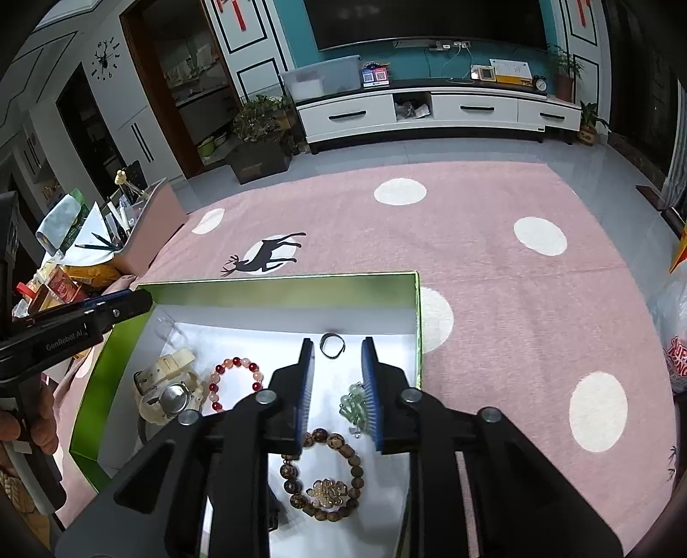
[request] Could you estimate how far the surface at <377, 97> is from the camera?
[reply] 1307 mm.
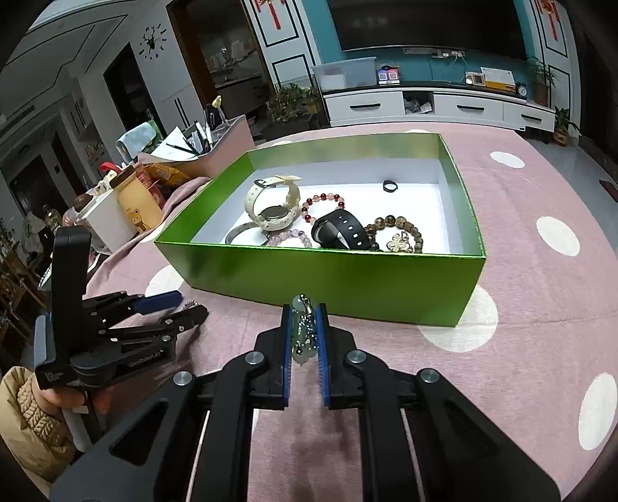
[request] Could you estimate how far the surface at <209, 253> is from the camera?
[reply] 177 mm.
